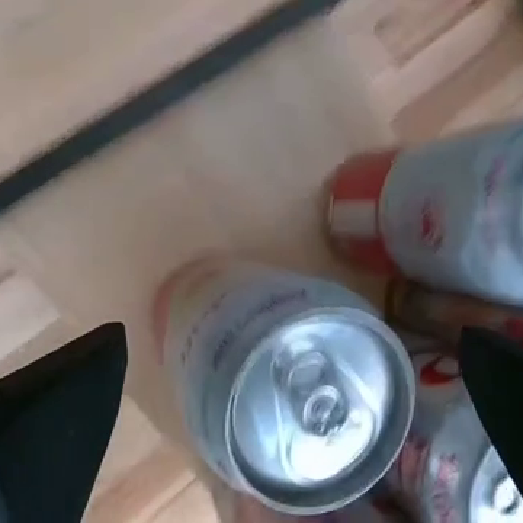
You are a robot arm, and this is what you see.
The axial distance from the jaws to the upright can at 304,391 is 0.6 cm.
